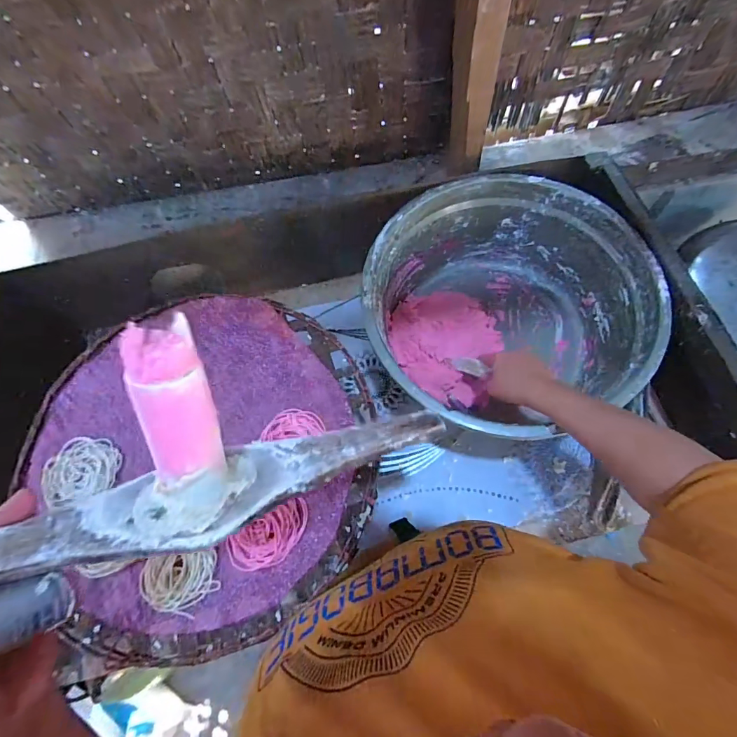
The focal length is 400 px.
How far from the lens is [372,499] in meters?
0.417

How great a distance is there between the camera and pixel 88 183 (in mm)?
718

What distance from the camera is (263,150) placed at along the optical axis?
68.4 centimetres

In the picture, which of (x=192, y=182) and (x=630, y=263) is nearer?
(x=630, y=263)

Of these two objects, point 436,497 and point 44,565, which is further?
point 436,497

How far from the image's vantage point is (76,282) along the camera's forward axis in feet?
2.054

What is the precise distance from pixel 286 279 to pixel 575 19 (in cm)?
61.9

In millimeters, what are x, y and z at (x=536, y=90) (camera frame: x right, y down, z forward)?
(298, -487, 663)

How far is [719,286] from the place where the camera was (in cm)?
62.2

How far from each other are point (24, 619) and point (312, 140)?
0.698m

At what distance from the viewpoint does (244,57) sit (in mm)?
540

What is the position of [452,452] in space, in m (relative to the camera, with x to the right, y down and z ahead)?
(0.139, 0.133, 0.627)

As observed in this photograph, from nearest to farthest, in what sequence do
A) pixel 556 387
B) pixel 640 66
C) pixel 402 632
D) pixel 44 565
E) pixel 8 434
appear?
pixel 44 565, pixel 402 632, pixel 556 387, pixel 8 434, pixel 640 66

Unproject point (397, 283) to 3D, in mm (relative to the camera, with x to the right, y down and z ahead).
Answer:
(54, -147, 676)

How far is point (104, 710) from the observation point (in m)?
1.132

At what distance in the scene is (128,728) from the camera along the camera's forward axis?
1162mm

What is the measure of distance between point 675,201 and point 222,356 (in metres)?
0.912

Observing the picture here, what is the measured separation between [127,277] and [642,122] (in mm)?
977

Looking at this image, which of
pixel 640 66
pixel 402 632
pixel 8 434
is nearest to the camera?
pixel 402 632

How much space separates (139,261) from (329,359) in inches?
15.78

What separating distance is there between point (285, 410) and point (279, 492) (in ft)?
0.738

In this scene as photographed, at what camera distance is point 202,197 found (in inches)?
29.02

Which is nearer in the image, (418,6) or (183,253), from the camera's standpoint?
(418,6)
